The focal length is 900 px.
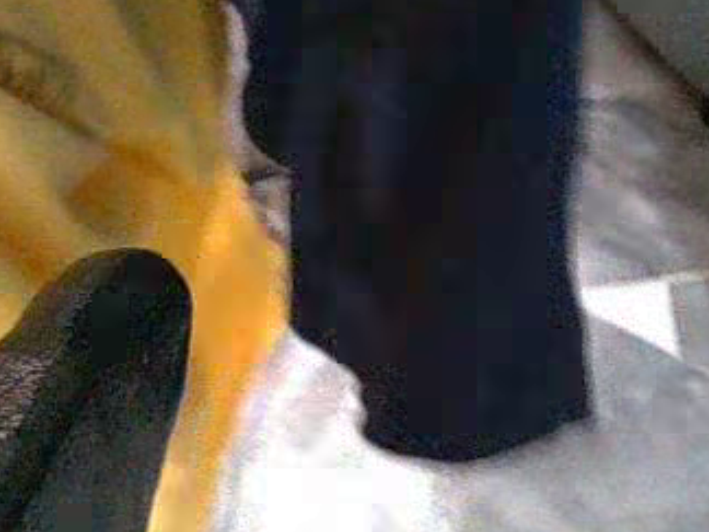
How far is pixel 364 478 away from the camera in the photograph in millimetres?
843

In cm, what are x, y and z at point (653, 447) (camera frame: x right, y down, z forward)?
(30.2, 18.4, 87.8)

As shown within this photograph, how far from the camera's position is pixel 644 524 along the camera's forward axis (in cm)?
83.1

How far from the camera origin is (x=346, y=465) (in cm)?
85.0

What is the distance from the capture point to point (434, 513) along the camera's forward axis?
32.49 inches

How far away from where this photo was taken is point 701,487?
85.6 centimetres

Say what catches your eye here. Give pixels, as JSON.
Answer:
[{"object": "navy garment", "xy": [410, 62]}]

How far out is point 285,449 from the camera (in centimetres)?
85.7

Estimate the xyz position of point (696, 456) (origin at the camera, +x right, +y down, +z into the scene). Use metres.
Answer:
(0.347, 0.193, 0.877)

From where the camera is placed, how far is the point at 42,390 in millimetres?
70

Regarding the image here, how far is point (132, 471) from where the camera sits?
0.084 meters
